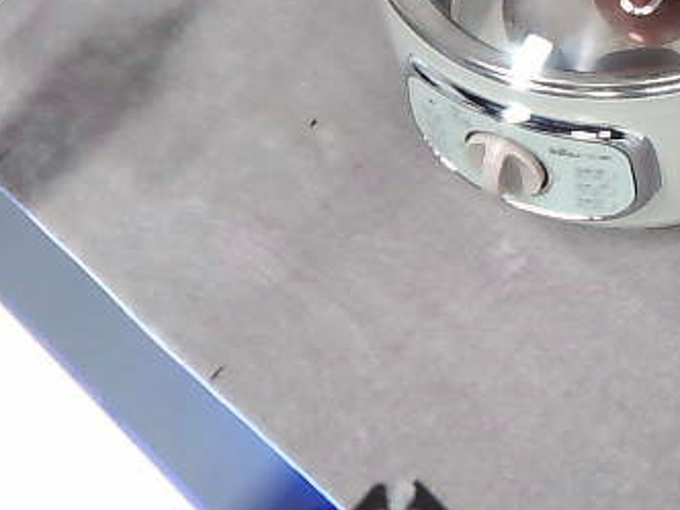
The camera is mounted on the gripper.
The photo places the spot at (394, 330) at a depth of 48.5 cm.
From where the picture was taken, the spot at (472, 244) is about 49.1 cm away.
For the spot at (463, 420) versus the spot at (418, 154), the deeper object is the spot at (418, 154).
